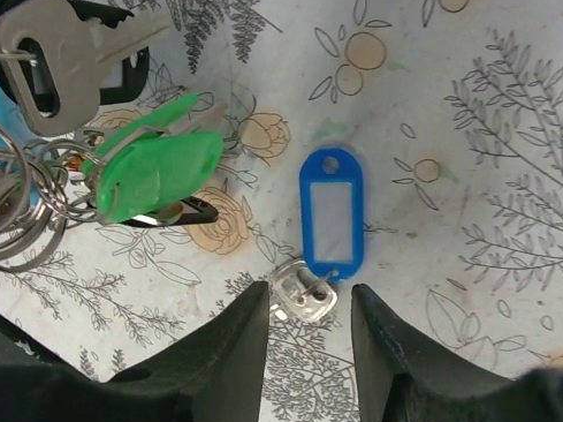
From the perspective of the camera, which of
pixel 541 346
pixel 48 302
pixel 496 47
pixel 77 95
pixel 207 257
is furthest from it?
pixel 48 302

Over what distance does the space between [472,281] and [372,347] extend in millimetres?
78

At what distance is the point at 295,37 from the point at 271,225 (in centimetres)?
6.5

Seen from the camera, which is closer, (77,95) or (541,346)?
(77,95)

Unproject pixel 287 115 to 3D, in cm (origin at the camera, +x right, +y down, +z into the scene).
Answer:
(0.2, -3.2, 15.6)

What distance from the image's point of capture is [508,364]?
0.157 metres

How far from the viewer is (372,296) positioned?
5.05 inches

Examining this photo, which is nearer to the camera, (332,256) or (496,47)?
(496,47)

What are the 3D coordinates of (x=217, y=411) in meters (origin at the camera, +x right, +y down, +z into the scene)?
(-0.010, 0.031, 0.068)

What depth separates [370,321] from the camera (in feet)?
0.347

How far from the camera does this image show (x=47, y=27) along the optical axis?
9.7 centimetres

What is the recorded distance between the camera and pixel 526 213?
0.464 ft

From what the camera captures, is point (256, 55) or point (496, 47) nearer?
point (496, 47)

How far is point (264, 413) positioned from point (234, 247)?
0.080 meters

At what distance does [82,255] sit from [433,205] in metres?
0.148

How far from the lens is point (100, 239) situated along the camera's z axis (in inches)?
7.65

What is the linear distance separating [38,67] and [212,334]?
6.6cm

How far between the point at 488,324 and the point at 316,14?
0.121 metres

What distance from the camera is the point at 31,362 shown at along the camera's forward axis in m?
0.229

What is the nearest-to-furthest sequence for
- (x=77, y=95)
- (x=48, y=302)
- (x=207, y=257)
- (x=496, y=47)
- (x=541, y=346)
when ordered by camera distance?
(x=77, y=95) → (x=496, y=47) → (x=541, y=346) → (x=207, y=257) → (x=48, y=302)

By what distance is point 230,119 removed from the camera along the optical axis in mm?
162

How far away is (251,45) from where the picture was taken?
15.3cm

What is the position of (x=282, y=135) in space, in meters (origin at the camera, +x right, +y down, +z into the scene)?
(0.001, -0.026, 0.158)
